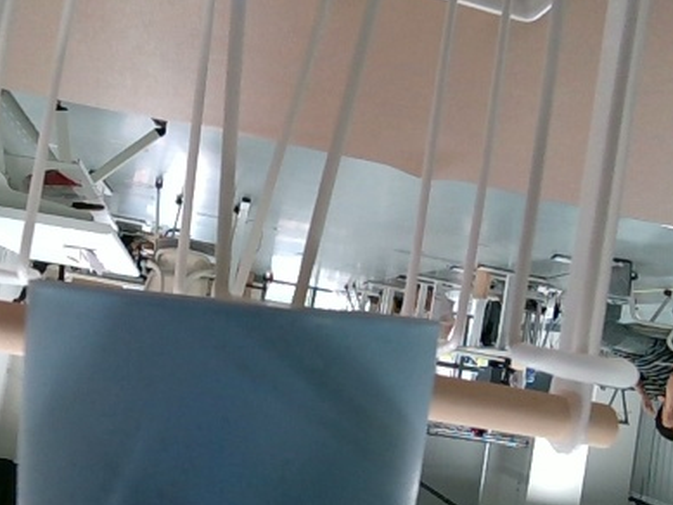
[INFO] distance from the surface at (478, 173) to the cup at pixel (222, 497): 49.1 centimetres
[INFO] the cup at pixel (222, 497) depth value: 10.8 centimetres
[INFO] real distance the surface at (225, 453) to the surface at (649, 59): 31.5 centimetres
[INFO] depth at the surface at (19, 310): 16.5 centimetres
